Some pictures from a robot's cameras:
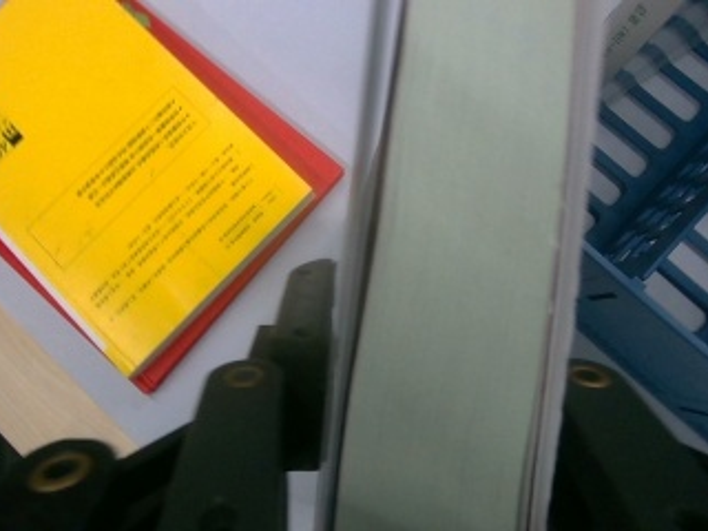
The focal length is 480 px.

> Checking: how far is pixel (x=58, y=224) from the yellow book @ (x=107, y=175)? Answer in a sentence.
The vector from pixel (x=58, y=224) to the yellow book @ (x=107, y=175) has a length of 39 mm.
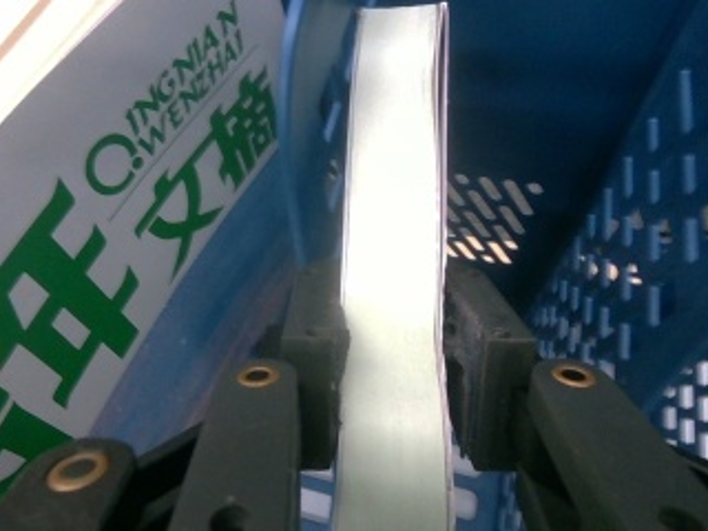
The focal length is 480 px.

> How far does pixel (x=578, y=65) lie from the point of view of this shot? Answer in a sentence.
From where the picture was taken, pixel (x=578, y=65) is about 155 mm away.
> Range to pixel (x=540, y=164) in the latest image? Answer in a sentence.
The estimated depth of pixel (x=540, y=164) in the latest image from the camera is 202 mm.
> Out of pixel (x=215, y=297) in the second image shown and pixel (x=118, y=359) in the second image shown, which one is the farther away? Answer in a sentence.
Given pixel (x=215, y=297) in the second image shown and pixel (x=118, y=359) in the second image shown, the farther one from the lens is pixel (x=215, y=297) in the second image shown.
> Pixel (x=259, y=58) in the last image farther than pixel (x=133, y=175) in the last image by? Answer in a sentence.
Along the optical axis, pixel (x=259, y=58) in the last image is offset behind pixel (x=133, y=175) in the last image by 23 mm.
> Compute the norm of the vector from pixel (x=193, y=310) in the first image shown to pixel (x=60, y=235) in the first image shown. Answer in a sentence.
From pixel (x=193, y=310) in the first image shown to pixel (x=60, y=235) in the first image shown it is 89 mm.
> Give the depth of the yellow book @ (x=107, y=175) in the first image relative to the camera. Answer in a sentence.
From the lens, the yellow book @ (x=107, y=175) in the first image is about 269 mm away.
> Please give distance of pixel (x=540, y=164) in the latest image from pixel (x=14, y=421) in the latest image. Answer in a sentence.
A string stretched from pixel (x=540, y=164) in the latest image to pixel (x=14, y=421) in the latest image would measure 199 mm.
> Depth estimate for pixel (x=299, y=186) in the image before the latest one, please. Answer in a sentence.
Pixel (x=299, y=186) in the image before the latest one appears at a camera distance of 265 mm.
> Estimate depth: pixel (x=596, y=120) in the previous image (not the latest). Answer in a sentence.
Pixel (x=596, y=120) in the previous image (not the latest) has a depth from the camera of 293 mm.
